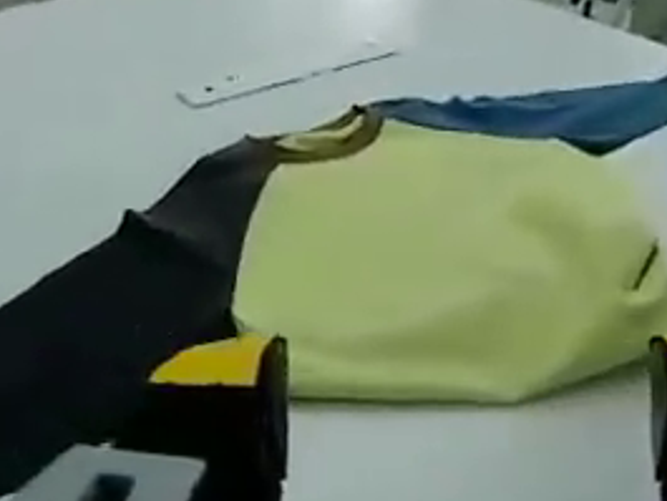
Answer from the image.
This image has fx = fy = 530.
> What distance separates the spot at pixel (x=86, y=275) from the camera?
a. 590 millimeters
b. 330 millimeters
b
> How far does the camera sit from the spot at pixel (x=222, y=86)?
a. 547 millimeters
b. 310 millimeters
a
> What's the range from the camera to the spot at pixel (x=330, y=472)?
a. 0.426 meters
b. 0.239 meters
b
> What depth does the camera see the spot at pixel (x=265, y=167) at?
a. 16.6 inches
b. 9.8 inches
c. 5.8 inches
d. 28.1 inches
a
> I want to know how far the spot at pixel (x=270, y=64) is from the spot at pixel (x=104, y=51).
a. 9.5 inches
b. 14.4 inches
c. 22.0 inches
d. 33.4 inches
a
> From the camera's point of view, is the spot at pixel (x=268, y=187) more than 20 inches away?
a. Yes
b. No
b
